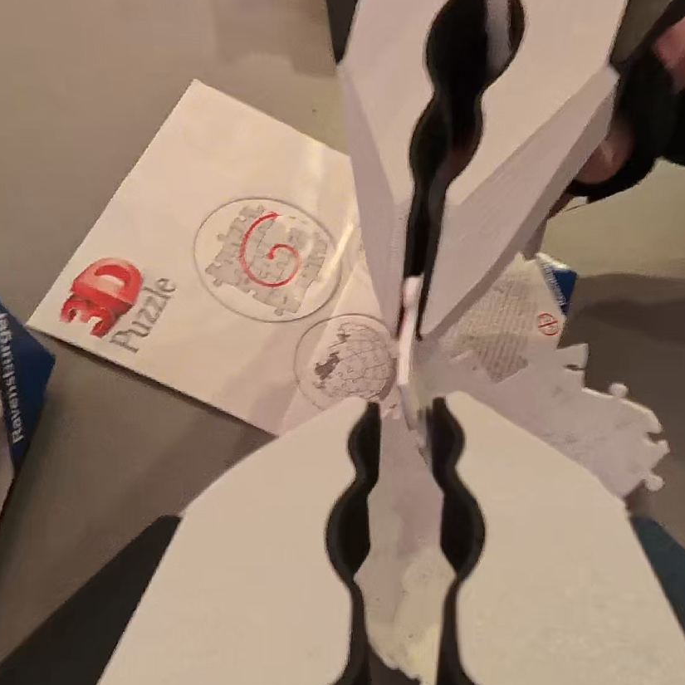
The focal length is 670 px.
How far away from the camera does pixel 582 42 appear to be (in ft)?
0.470

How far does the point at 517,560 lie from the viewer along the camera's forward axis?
0.080m

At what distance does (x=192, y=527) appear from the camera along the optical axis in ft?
0.297

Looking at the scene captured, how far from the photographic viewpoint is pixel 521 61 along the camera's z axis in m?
0.145

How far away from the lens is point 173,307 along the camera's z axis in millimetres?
294

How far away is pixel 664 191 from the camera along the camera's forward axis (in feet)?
1.260

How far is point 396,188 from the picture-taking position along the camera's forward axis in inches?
5.49

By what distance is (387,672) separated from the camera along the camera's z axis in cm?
23.7
